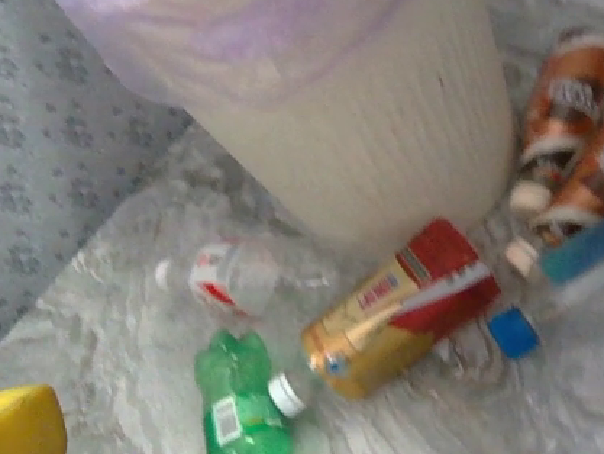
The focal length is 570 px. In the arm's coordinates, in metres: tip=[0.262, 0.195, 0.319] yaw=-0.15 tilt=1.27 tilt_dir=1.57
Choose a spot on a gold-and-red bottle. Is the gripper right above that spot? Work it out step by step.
Gold-and-red bottle: pixel (397, 314)
Spot straight below the gripper: below the picture
Gap right in the picture ~ -0.069 m
Gap up in the picture ~ 0.181 m
Picture right, in the arm's axes = (cos(yaw), sin(yaw)) = (cos(-0.15), sin(-0.15)) = (0.989, -0.149)
Picture up, in the arm's axes = (-sin(yaw), cos(yaw)) = (0.149, 0.989)
Move = gap right * picture right + gap up * picture up = -0.069 * (0.989, -0.149) + 0.181 * (0.149, 0.989) = (-0.041, 0.189) m
Goal = tip + move = (0.262, 0.195) + (-0.041, 0.189) = (0.221, 0.384) m
Distance to move = sqrt((-0.041)**2 + 0.189**2) = 0.193 m
Lined up (within 0.02 m)? 0.193 >= 0.02, so no
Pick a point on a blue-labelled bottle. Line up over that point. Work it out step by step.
Blue-labelled bottle: pixel (600, 245)
Spot straight below the gripper: below the picture
Gap right in the picture ~ 0.069 m
Gap up in the picture ~ 0.193 m
Picture right, in the arm's axes = (cos(yaw), sin(yaw)) = (cos(-0.15), sin(-0.15)) = (0.989, -0.149)
Picture up, in the arm's axes = (-sin(yaw), cos(yaw)) = (0.149, 0.989)
Move = gap right * picture right + gap up * picture up = 0.069 * (0.989, -0.149) + 0.193 * (0.149, 0.989) = (0.097, 0.181) m
Goal = tip + move = (0.262, 0.195) + (0.097, 0.181) = (0.359, 0.376) m
Distance to move = sqrt(0.097**2 + 0.181**2) = 0.205 m
Lined up before the move (within 0.02 m)? 0.205 >= 0.02, so no
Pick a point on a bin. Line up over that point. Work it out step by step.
Bin: pixel (304, 65)
Spot straight below the gripper: below the picture
Gap right in the picture ~ -0.049 m
Gap up in the picture ~ 0.237 m
Picture right, in the arm's axes = (cos(yaw), sin(yaw)) = (cos(-0.15), sin(-0.15)) = (0.989, -0.149)
Picture up, in the arm's axes = (-sin(yaw), cos(yaw)) = (0.149, 0.989)
Move = gap right * picture right + gap up * picture up = -0.049 * (0.989, -0.149) + 0.237 * (0.149, 0.989) = (-0.013, 0.242) m
Goal = tip + move = (0.262, 0.195) + (-0.013, 0.242) = (0.249, 0.437) m
Distance to move = sqrt((-0.013)**2 + 0.242**2) = 0.242 m
Lined up before the move (within 0.02 m)? 0.242 >= 0.02, so no
